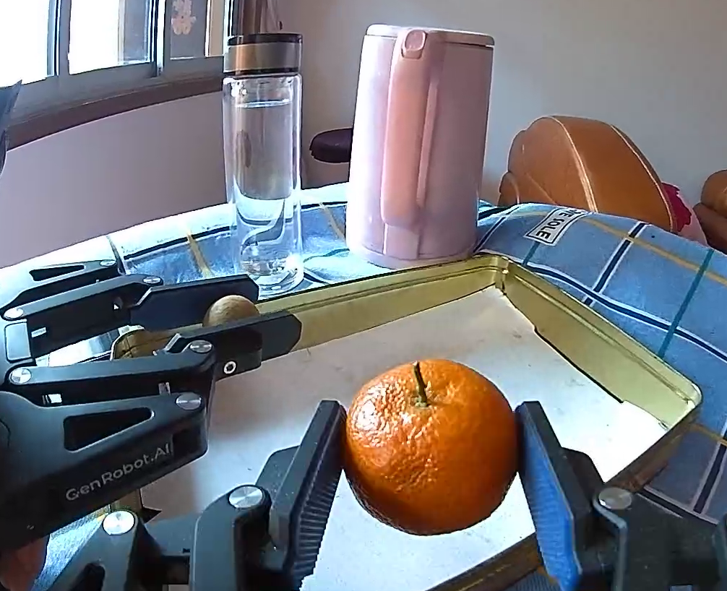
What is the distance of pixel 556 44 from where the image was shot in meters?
1.926

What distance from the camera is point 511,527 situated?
18.0 centimetres

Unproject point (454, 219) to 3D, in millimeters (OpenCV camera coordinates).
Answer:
(85, -72, 410)

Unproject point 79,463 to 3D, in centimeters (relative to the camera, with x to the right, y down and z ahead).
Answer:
(-6.9, 3.9, 8.5)

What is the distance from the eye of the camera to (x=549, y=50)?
6.408 ft

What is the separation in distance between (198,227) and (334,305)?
8.85 inches

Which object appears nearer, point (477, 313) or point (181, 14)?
point (477, 313)

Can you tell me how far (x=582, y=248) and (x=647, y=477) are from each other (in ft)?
0.803

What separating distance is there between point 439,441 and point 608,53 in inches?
100.48

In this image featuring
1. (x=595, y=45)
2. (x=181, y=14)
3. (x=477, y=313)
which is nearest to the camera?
(x=477, y=313)

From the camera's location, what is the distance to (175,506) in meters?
0.187

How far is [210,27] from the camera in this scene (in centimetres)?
182.5

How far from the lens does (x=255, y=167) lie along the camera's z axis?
33.7 centimetres

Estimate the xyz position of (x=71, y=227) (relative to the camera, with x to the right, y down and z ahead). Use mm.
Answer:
(-934, -211, 1176)

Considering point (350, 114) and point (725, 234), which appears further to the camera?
point (350, 114)

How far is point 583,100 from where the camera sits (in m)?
2.032

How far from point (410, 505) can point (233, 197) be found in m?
0.317

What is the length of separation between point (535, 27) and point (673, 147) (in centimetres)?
104.8

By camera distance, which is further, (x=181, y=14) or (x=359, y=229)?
(x=181, y=14)

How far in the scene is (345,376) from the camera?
278 millimetres

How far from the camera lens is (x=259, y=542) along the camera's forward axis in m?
0.070

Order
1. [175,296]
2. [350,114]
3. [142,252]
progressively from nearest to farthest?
1. [175,296]
2. [142,252]
3. [350,114]

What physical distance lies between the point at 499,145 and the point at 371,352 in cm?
230.3
